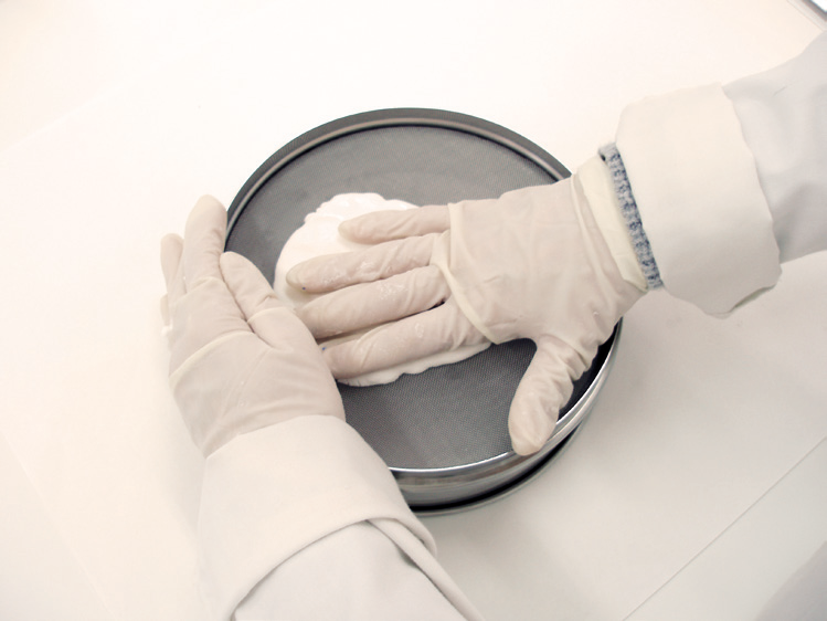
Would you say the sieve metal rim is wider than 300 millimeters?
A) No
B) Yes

A

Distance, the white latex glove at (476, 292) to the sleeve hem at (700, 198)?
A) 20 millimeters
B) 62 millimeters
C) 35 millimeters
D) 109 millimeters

D

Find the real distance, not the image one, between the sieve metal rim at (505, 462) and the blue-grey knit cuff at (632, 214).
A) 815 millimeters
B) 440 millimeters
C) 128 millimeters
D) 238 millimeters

C

